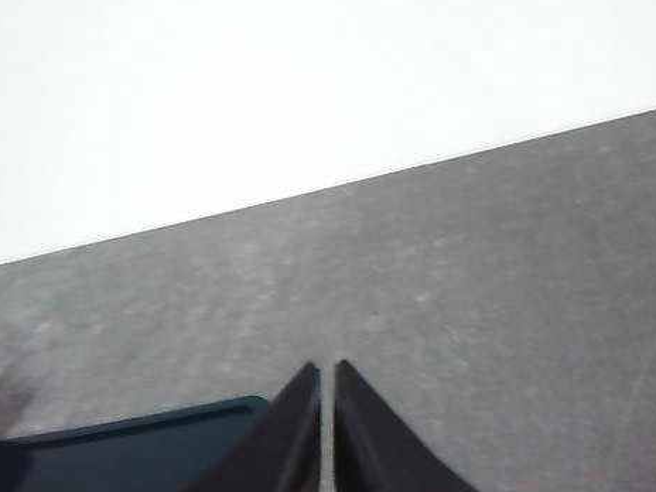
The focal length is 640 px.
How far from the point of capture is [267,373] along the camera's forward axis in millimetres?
482

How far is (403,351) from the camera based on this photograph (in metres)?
0.457

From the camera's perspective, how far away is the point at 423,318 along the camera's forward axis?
482mm

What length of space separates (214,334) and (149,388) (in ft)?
0.232

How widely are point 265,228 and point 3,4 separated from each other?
38.2 cm

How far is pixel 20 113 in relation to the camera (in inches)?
30.12

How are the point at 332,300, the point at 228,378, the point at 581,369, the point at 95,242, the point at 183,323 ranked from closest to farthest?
the point at 581,369, the point at 228,378, the point at 332,300, the point at 183,323, the point at 95,242

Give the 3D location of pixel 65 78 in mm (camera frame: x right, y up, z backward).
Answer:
(-305, 195, -737)

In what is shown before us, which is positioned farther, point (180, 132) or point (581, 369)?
point (180, 132)

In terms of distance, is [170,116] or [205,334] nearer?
[205,334]

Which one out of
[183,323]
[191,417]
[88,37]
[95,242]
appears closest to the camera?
[191,417]

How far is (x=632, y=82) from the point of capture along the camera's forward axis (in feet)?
2.193

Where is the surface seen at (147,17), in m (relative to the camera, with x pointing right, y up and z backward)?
(-0.197, 0.250, -0.692)

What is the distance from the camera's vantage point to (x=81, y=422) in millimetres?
501

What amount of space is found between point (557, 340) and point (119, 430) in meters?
0.314

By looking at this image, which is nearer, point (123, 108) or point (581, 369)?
point (581, 369)

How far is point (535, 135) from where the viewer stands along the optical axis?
2.319 ft

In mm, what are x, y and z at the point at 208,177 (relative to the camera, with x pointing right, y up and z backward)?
(-147, 84, -778)

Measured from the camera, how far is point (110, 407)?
19.92 inches

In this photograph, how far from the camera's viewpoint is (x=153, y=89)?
73.2 cm

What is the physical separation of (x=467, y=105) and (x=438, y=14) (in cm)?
10.2

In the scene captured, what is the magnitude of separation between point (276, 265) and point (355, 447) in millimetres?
543

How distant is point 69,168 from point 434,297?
1.703 ft
